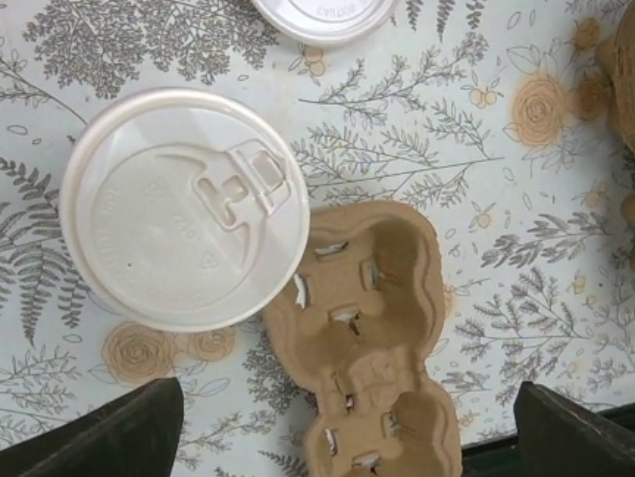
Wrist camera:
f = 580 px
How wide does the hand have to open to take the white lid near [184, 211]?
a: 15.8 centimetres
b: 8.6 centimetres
b: 8.6 centimetres
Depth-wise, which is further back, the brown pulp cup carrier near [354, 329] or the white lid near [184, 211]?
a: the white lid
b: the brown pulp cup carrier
b: the brown pulp cup carrier
